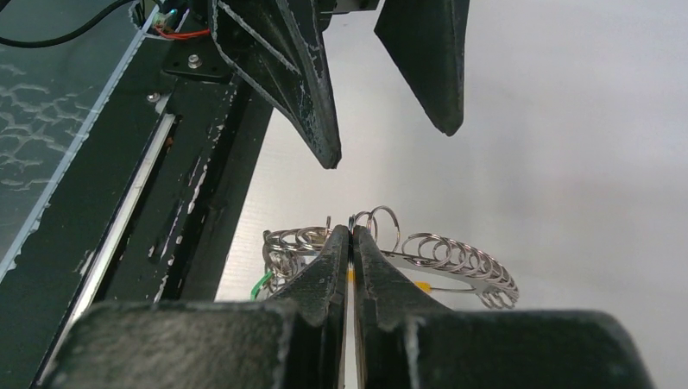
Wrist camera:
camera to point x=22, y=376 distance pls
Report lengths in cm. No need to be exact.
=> 26 cm
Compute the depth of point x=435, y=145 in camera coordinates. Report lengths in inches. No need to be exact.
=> 13 in
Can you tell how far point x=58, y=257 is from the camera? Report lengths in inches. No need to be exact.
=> 12 in
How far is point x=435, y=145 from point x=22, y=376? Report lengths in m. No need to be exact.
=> 0.36 m
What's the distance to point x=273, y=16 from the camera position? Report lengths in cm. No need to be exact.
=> 15 cm
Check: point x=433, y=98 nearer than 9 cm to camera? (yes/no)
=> no
